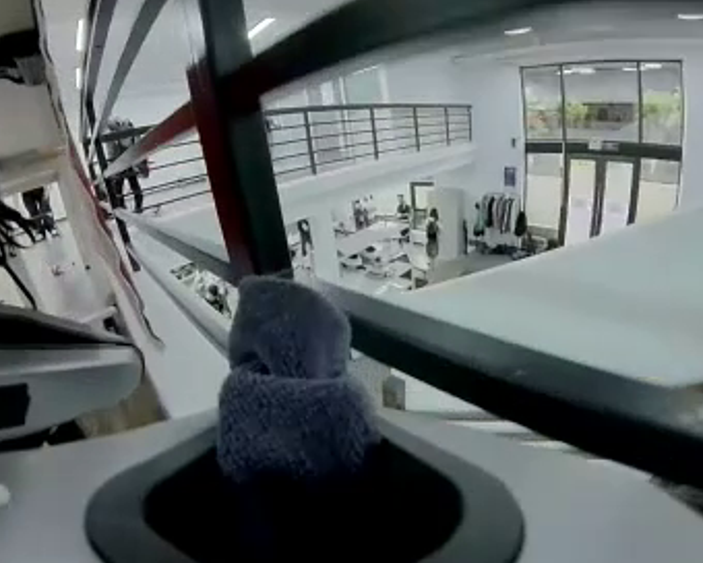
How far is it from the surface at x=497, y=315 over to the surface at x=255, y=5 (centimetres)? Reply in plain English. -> Measured in 3D, the distance from the surface at x=497, y=315 to the surface at x=255, y=5 is 385.5 cm.
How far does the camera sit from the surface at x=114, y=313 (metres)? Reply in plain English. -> The range from the camera to the surface at x=114, y=313 is 1.044 m.
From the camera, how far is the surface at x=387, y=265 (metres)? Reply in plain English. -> The surface at x=387, y=265 appears at a camera distance of 5.530 m.
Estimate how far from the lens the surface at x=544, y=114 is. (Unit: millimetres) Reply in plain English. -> From where the picture was taken, the surface at x=544, y=114 is about 5891 mm away.
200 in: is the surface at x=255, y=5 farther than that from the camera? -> nope
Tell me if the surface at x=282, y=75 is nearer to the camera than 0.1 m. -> nope
